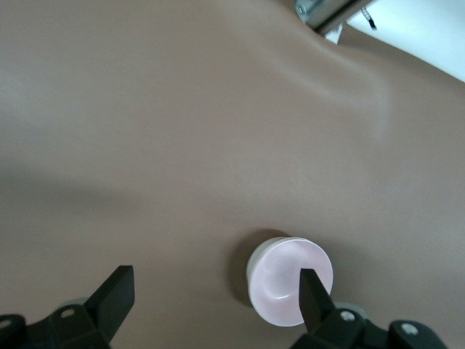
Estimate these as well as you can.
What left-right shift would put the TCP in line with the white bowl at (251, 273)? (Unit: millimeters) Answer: 31 millimeters to the right
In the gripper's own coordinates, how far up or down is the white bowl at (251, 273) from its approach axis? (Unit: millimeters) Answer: 79 millimeters down
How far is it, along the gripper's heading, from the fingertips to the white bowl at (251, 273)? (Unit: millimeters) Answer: about 195 millimeters
